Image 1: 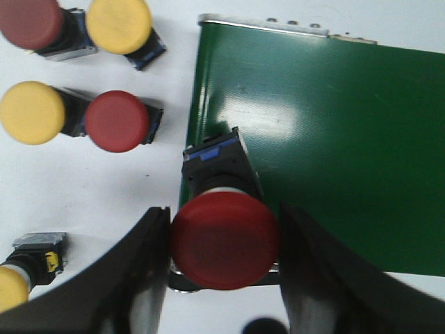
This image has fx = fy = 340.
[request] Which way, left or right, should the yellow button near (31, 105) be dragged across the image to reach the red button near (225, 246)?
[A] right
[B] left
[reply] [A]
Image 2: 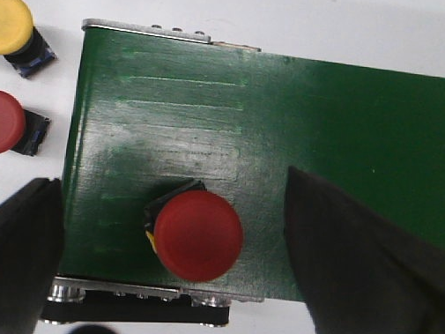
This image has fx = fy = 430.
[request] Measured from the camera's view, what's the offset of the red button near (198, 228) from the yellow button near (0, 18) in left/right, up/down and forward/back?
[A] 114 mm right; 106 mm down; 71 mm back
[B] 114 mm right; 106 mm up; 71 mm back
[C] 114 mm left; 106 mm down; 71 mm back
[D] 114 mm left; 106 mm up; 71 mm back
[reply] [A]
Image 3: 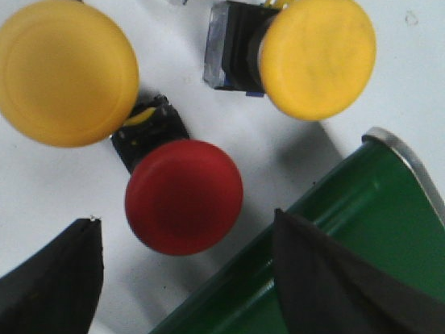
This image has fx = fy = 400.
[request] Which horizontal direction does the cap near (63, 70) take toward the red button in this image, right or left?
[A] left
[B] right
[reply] [B]
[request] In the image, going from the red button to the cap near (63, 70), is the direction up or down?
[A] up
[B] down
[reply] [A]
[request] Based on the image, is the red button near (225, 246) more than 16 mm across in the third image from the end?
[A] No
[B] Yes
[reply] [B]
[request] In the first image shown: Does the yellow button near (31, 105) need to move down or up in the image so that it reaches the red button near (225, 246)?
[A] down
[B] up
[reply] [A]
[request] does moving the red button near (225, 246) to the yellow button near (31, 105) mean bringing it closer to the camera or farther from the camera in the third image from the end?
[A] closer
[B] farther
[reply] [B]
